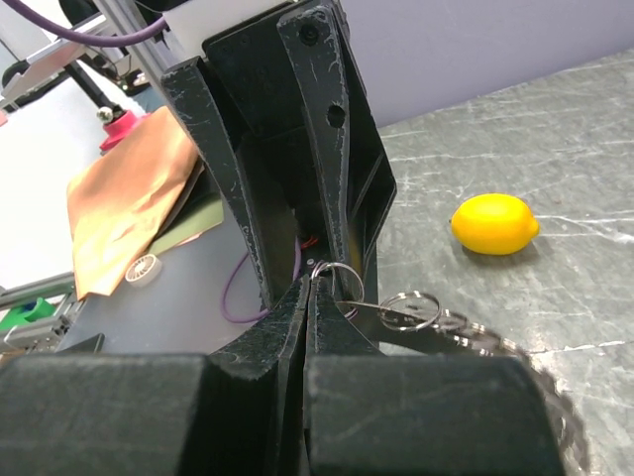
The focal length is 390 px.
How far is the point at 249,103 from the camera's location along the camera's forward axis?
18.8 centimetres

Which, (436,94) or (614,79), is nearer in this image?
(614,79)

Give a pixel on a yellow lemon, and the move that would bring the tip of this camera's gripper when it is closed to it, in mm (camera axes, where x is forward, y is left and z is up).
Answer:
(493, 223), offset (254, -181, 32)

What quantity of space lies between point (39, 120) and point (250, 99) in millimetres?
2330

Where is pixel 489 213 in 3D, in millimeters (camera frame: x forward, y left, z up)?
(409, -174, 24)

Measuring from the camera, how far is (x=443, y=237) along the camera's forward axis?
1.601ft

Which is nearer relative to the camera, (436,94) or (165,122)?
(436,94)

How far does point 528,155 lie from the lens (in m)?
0.54

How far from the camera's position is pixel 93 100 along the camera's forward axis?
1240 mm

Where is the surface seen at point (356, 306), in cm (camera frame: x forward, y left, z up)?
(16.2, -1.3, -2.9)

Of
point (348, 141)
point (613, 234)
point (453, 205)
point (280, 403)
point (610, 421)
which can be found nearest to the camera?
point (280, 403)

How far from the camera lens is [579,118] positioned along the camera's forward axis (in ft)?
1.81

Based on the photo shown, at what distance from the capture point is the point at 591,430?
0.954 feet

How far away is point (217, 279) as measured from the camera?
1.966 ft

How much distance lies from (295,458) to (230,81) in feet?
0.53

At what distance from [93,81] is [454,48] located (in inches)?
43.87

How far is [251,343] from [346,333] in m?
0.02

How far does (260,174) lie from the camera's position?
0.20 meters
